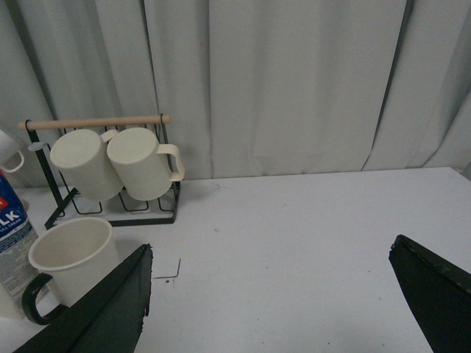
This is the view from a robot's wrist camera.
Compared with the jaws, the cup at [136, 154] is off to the left.
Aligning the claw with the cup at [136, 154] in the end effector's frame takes 15 centimeters to the left and 11 centimeters down.
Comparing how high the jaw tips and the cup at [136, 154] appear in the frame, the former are lower.
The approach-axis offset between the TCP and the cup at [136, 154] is 31 centimeters.
